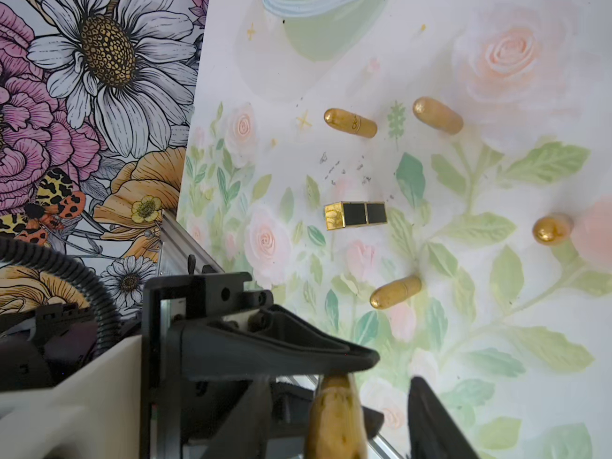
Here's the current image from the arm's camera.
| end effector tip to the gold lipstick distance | 1.3 cm. |
